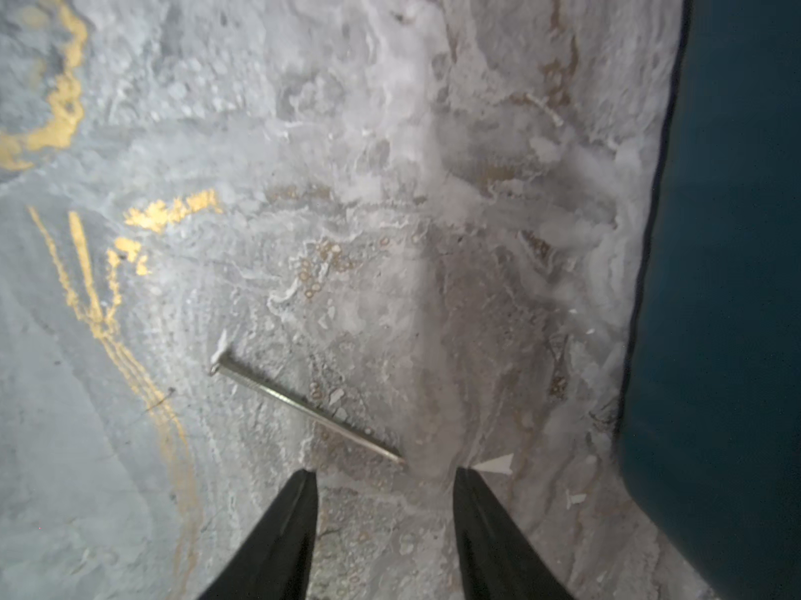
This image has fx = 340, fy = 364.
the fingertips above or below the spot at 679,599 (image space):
above
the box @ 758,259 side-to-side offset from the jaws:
right by 9.1 cm
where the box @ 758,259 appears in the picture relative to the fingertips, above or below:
above
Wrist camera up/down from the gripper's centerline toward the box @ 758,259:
up
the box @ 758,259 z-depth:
8.4 cm
